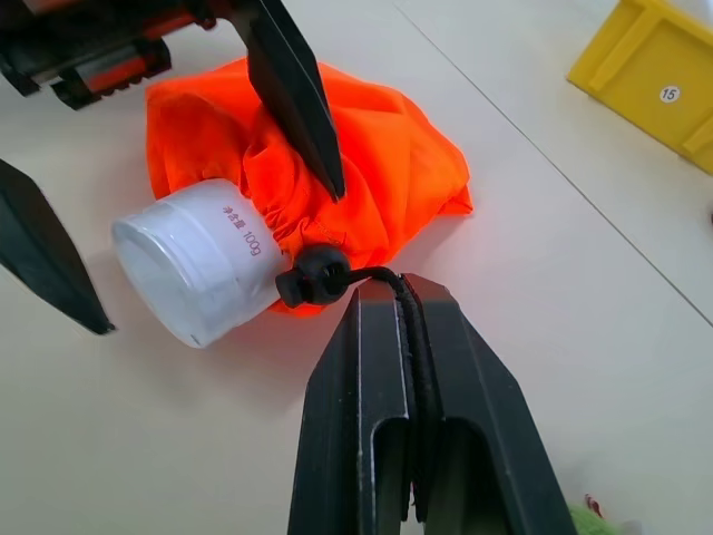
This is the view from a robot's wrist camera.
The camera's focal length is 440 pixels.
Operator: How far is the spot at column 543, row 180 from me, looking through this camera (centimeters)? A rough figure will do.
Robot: 28
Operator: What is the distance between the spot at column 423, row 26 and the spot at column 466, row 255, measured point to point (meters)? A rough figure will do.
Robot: 0.25
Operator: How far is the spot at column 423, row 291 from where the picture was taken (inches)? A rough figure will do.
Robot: 3
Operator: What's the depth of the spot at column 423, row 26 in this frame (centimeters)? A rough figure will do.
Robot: 37
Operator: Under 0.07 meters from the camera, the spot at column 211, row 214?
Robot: nope
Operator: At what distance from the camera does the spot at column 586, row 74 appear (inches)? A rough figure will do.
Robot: 15
